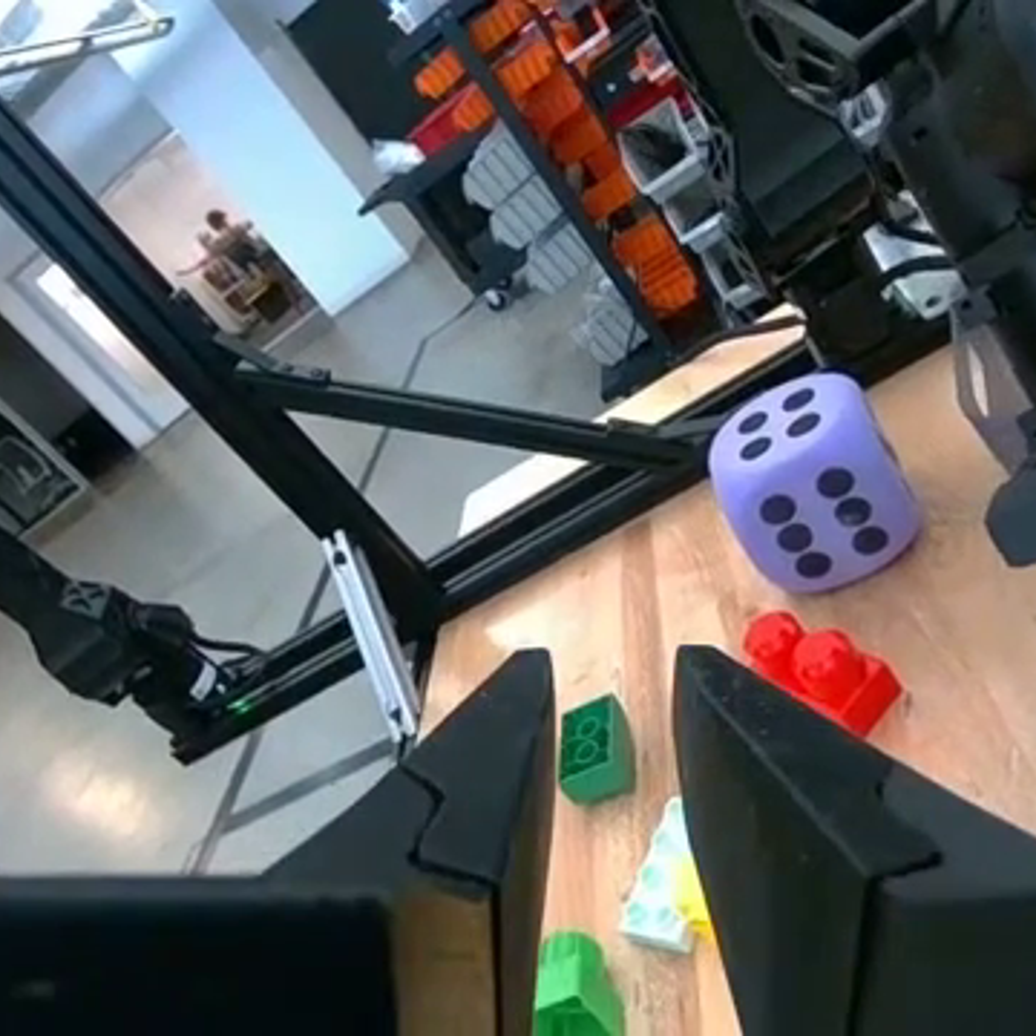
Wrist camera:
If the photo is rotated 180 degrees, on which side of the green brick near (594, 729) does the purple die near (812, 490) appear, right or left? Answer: Left
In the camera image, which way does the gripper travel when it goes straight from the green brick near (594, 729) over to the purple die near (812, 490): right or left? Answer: Right
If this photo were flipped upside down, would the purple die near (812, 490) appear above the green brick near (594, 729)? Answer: No
